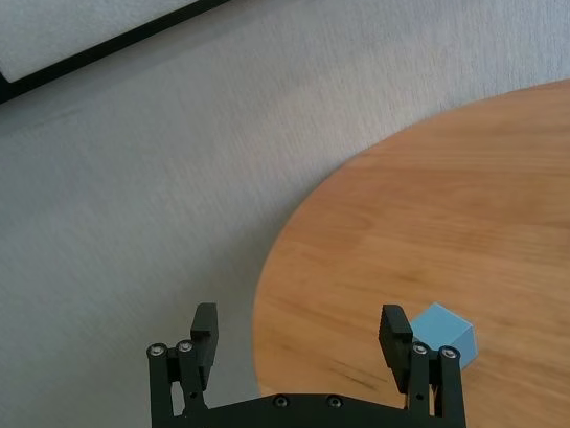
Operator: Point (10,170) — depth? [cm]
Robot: roughly 42.4 cm
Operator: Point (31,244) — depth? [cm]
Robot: roughly 46.2 cm
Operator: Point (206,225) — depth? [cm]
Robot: roughly 53.3 cm
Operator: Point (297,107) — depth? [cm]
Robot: roughly 51.5 cm
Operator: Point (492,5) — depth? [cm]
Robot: roughly 55.8 cm
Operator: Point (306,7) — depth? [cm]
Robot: roughly 47.1 cm
